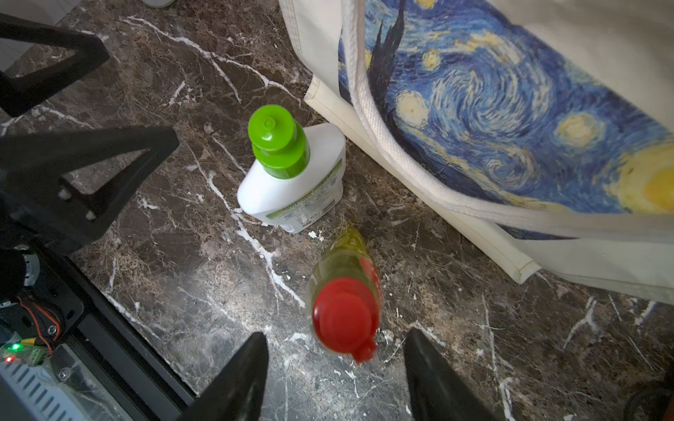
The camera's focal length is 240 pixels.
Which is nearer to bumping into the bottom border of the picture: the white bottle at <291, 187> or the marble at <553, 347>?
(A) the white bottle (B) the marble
B
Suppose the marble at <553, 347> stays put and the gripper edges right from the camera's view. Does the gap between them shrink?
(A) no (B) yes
B
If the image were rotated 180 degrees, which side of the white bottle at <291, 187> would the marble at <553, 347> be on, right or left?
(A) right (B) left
B
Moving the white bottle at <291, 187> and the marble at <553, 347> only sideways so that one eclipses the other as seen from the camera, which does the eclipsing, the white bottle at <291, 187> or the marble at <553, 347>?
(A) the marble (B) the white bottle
B
